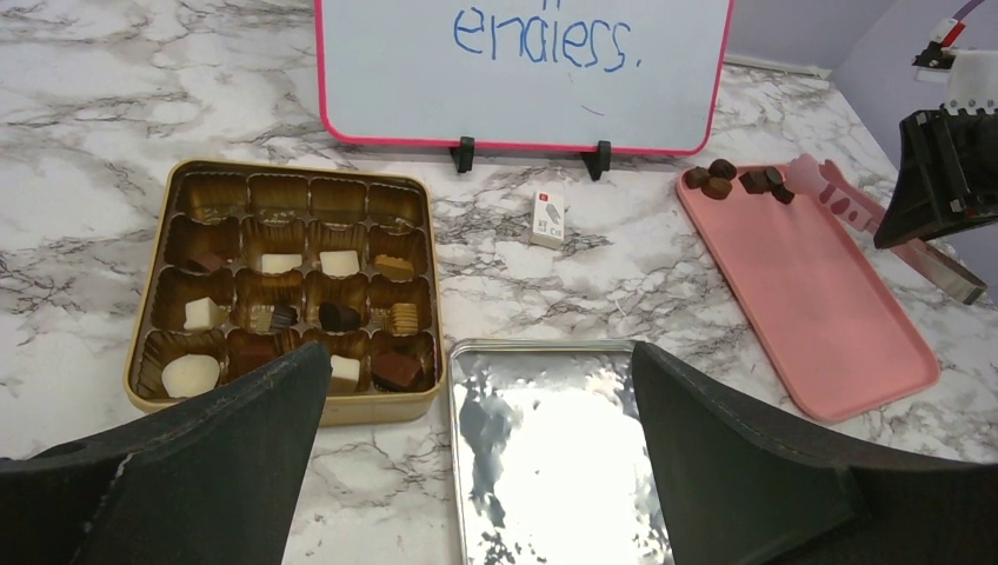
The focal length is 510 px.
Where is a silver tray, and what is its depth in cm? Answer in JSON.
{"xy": [559, 506], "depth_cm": 36.6}
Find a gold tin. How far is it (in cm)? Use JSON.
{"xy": [247, 211], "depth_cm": 38.0}
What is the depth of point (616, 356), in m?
0.447
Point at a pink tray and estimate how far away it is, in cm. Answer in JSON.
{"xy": [846, 347], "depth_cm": 53.7}
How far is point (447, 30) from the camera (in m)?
0.449
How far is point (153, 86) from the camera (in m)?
0.446
